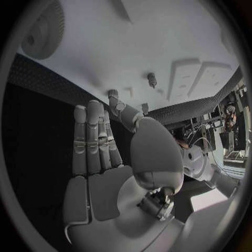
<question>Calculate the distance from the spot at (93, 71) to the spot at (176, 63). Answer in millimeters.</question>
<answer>125 millimeters.</answer>
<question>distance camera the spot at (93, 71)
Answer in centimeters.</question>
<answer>8.7 centimeters.</answer>
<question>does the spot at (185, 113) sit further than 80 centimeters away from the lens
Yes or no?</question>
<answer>No.</answer>
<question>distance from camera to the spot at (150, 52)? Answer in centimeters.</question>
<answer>6.8 centimeters.</answer>
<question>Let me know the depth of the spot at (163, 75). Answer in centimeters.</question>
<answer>10.2 centimeters.</answer>
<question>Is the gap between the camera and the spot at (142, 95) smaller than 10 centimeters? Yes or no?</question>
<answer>No.</answer>
